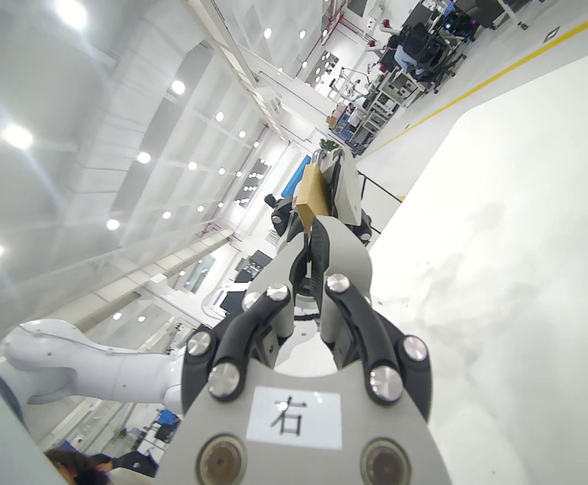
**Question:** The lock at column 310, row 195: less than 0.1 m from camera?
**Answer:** Nope.

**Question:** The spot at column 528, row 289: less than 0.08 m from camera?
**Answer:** Nope.

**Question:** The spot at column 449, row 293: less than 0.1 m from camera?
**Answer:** Nope.

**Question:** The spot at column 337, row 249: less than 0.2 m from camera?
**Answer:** Yep.

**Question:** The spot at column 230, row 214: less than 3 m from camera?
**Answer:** Nope.

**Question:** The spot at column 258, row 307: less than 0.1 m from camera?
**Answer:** Yep.

